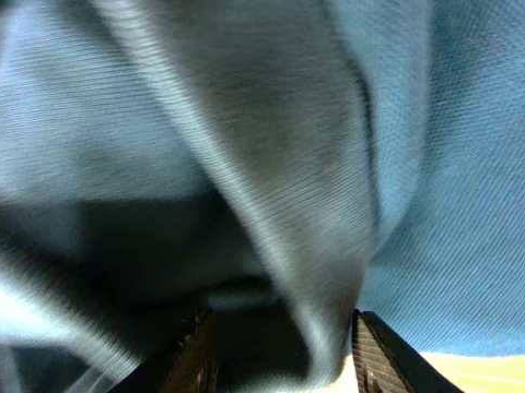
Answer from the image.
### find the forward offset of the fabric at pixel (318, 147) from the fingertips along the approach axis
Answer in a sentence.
Only counting the approach direction, the fabric at pixel (318, 147) is forward of the fingertip plane by 1.3 cm.

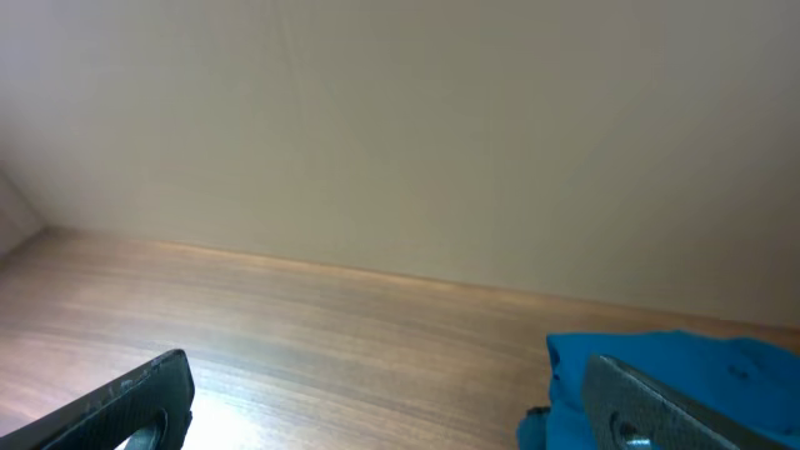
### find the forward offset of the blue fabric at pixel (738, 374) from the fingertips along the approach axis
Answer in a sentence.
Only counting the approach direction, the blue fabric at pixel (738, 374) is forward of the fingertip plane by 19.0 cm.

